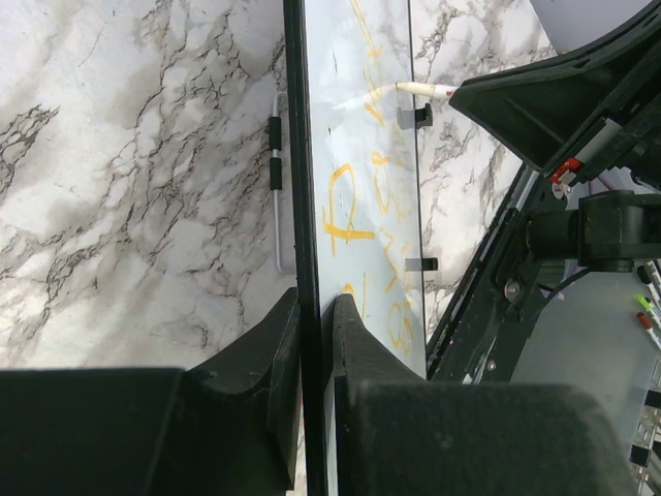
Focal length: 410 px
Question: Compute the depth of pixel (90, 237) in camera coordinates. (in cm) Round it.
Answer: 27 cm

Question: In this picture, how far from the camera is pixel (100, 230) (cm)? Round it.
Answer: 27 cm

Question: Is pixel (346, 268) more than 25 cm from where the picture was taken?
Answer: No

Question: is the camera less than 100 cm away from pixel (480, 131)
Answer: Yes

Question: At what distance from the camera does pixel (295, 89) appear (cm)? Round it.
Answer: 12 cm

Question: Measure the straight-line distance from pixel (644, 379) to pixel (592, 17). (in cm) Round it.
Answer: 63 cm

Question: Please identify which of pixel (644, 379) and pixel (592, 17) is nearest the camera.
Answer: Pixel (592, 17)

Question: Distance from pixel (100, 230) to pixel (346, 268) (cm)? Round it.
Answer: 20 cm

